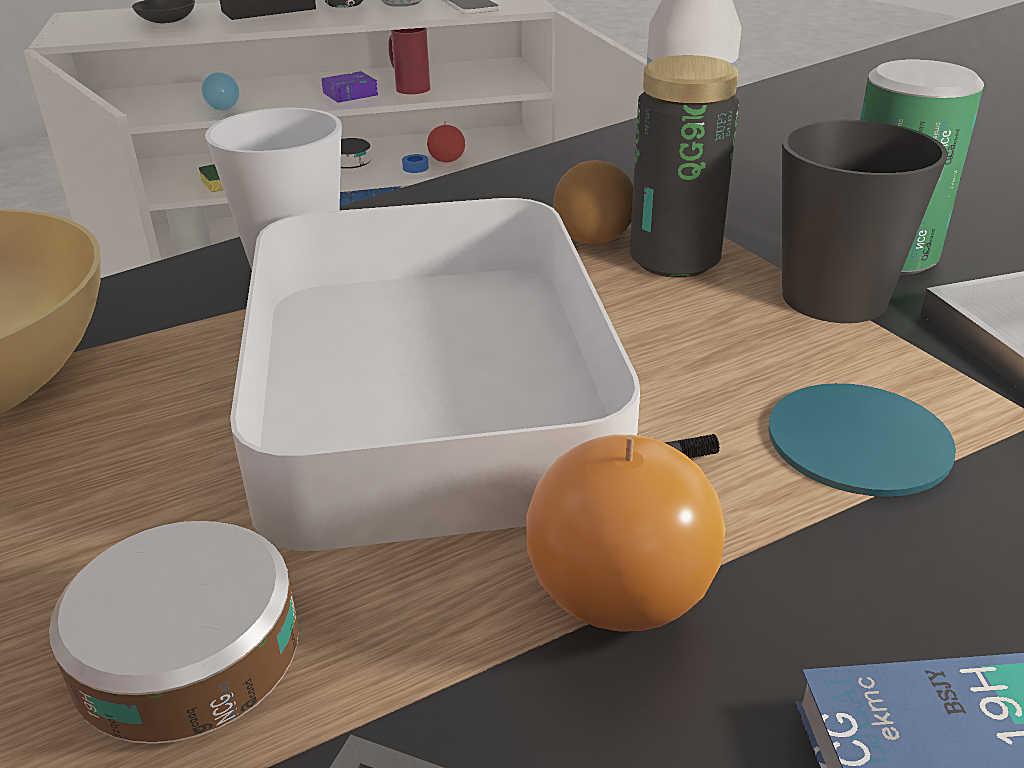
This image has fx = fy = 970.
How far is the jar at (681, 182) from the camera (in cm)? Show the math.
Real size ≈ 13.6 cm
Edge pixels: (675, 277), (691, 55)
Size in pixels = √((691 - 675)² + (277 - 55)²) = 223 px
Distance from the camera = focal length · real size / size in pixels = 970 · 13.6 / 223 = 59.2 cm
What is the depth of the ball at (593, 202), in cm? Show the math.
Real size ≈ 5.5 cm
Edge pixels: (593, 160), (593, 244)
Size in pixels = 244 - 160 = 84 px
Distance from the camera = focal length · real size / size in pixels = 970 · 5.5 / 84 = 63.5 cm
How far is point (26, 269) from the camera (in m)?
0.574
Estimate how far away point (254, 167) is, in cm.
58.0
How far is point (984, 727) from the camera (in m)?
0.321
